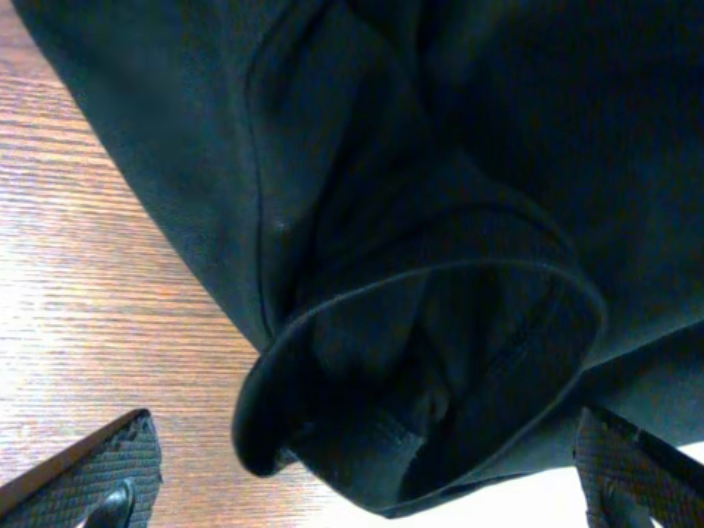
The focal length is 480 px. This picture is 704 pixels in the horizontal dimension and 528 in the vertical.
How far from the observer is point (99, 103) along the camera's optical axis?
118 mm

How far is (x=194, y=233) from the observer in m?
0.129

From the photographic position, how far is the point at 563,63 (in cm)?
13.1

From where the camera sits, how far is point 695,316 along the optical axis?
6.04 inches

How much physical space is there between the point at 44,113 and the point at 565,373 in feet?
0.495

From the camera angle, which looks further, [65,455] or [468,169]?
[468,169]

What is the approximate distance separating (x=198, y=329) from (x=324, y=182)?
0.220 feet

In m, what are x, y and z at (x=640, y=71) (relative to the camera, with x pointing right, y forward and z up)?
(0.084, 0.135, 0.056)

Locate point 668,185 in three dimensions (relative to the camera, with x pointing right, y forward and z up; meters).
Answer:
(0.099, 0.145, 0.025)

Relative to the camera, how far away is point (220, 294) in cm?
13.7

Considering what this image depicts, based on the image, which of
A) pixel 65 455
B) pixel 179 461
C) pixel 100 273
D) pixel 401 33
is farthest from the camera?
pixel 179 461

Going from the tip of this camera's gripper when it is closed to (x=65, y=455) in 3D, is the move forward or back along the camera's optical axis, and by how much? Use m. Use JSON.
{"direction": "back", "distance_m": 0.020}

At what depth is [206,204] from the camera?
0.407ft

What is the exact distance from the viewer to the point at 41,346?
142 millimetres

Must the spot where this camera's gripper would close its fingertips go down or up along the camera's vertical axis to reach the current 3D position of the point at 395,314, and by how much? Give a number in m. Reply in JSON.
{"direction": "up", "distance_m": 0.021}

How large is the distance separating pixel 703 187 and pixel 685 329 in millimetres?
52

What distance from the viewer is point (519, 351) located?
136 millimetres

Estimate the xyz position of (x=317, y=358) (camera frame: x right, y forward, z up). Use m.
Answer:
(-0.009, 0.121, -0.024)

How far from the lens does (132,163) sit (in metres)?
0.124

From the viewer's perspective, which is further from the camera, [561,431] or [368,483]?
[561,431]

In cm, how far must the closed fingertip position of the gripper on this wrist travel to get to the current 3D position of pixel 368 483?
4.3

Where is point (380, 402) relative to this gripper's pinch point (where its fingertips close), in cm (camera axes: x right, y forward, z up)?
(0.5, 3.2, -0.3)

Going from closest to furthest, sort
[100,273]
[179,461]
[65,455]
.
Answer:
1. [65,455]
2. [100,273]
3. [179,461]

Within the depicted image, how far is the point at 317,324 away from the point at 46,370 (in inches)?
3.54

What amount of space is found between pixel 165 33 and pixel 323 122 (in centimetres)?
4.2

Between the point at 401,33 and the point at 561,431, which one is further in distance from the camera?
the point at 561,431

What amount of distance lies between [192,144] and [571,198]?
109 mm
